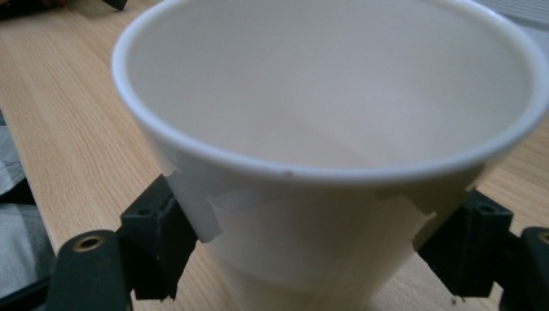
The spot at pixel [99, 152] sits 18.1 cm from the camera.
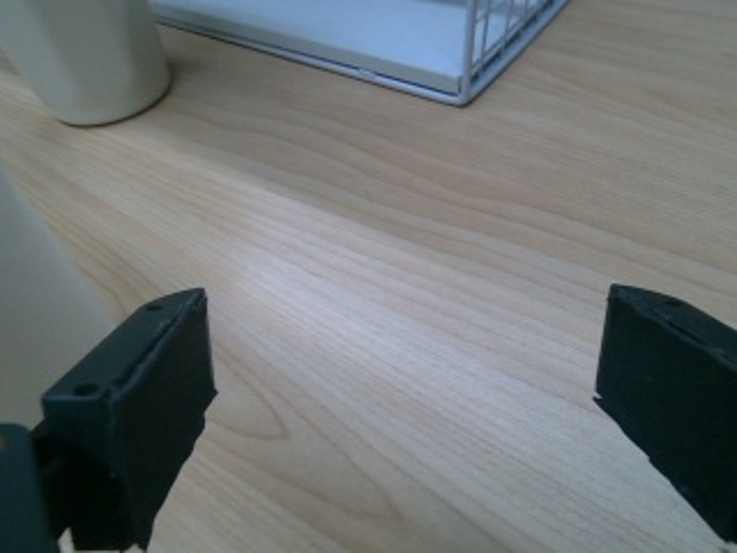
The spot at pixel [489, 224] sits 20.2 cm from the camera.
